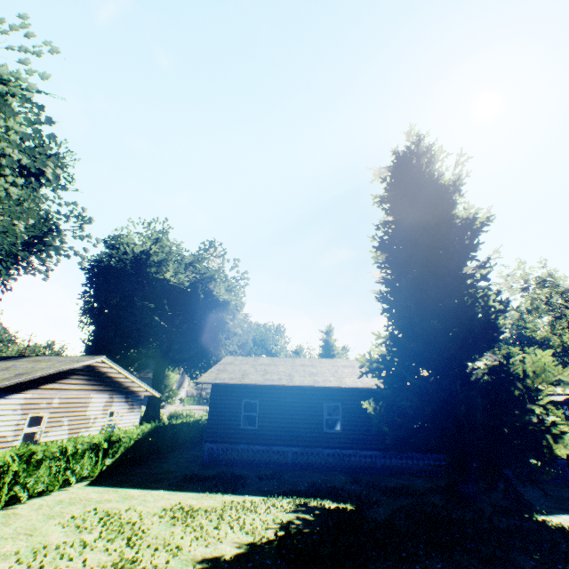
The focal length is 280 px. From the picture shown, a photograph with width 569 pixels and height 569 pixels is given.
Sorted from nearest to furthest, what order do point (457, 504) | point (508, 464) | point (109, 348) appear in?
point (508, 464) → point (457, 504) → point (109, 348)

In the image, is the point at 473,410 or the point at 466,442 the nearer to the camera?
the point at 473,410

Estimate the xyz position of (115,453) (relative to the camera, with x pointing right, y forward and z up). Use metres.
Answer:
(-8.67, 14.57, -8.67)

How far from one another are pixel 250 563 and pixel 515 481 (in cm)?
1598

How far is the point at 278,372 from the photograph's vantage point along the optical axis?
1897 centimetres

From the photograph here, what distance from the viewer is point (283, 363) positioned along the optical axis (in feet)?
70.8

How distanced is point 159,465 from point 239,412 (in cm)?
508

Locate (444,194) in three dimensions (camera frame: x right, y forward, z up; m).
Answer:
(8.74, 15.58, 4.94)

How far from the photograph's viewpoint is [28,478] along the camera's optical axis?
34.1 ft

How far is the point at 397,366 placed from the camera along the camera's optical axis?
46.5 feet

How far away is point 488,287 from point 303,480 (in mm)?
12671

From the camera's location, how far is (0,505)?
9391 mm

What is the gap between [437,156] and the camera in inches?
648

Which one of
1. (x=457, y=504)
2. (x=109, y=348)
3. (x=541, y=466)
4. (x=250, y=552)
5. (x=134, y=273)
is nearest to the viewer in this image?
(x=250, y=552)

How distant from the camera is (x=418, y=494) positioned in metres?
12.5

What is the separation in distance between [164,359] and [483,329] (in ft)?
111

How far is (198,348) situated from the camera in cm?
3597

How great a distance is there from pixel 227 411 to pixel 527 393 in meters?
15.1

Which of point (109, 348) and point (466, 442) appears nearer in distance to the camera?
point (466, 442)

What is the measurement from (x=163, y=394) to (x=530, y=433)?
68.0 meters

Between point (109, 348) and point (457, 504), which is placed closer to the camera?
point (457, 504)

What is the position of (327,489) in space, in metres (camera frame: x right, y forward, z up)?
(1.96, 12.94, -9.32)

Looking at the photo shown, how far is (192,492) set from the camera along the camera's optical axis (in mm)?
11914
